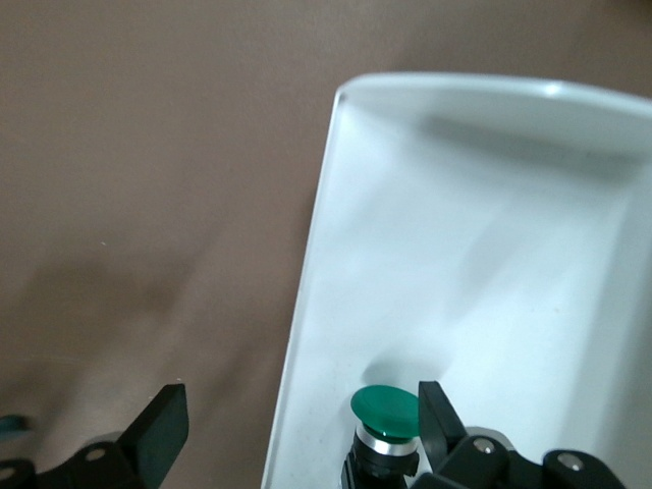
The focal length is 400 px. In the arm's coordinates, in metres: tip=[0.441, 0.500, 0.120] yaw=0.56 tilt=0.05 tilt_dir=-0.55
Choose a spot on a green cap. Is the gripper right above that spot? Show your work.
Green cap: at (386, 405)
Going straight down, the gripper lands at: (304, 358)
Gap right in the image ≈ 0.037 m
Gap up in the image ≈ -0.018 m
Image right, in the arm's axes = (cos(yaw), sin(yaw)) = (cos(0.56), sin(0.56)) = (0.847, 0.531)
Image up, in the arm's axes = (-sin(yaw), cos(yaw)) = (-0.531, 0.847)
Move = gap right × image right + gap up × image up = 0.037 × (0.847, 0.531) + (-0.018) × (-0.531, 0.847) = (0.041, 0.004) m
New position = tip + move = (0.441, 0.500) + (0.041, 0.004) = (0.482, 0.504) m
Distance to move = √(0.041² + 0.004²) = 0.041 m
Lined up (within 0.02 m)? 0.041 ≥ 0.02, so no
